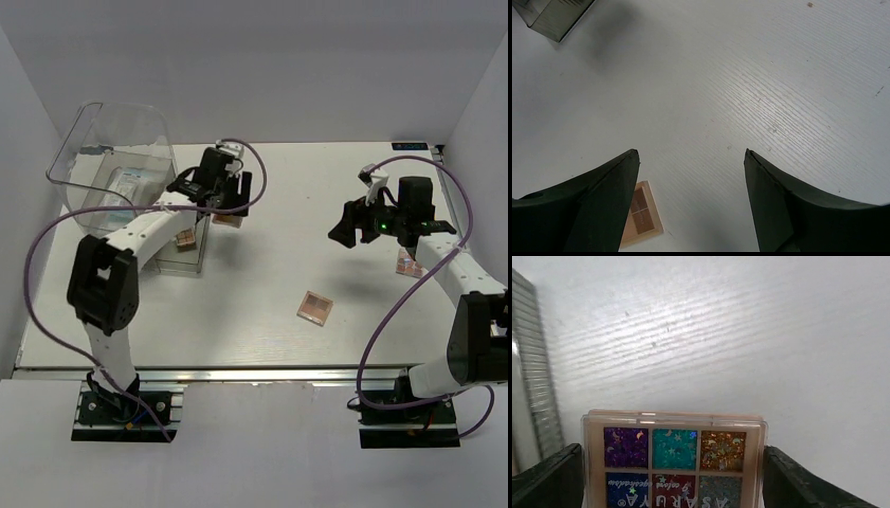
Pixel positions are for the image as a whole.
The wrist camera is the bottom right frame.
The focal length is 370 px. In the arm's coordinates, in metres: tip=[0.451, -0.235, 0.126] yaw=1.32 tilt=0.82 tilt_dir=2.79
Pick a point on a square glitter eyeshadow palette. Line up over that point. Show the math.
Square glitter eyeshadow palette: pixel (674, 493)
Spot straight below the gripper: (673, 454)
Offset right in the picture ≈ 0.000 m
Offset up in the picture ≈ -0.016 m
Picture right, in the arm's axes = (cos(yaw), sin(yaw)) = (cos(1.32), sin(1.32)) = (0.248, 0.969)
Picture up, in the arm's axes = (-sin(yaw), cos(yaw)) = (-0.969, 0.248)
Move = offset right · picture right + offset up · picture up = 0.000 · (0.248, 0.969) + (-0.016) · (-0.969, 0.248) = (0.016, -0.004) m
Target = tip + move = (0.451, -0.235) + (0.016, -0.004) = (0.467, -0.239) m
Length of the move = √(0.016² + (-0.004)²) = 0.016 m
Lined up before the move (within 0.02 m)? 0.016 < 0.02, so yes
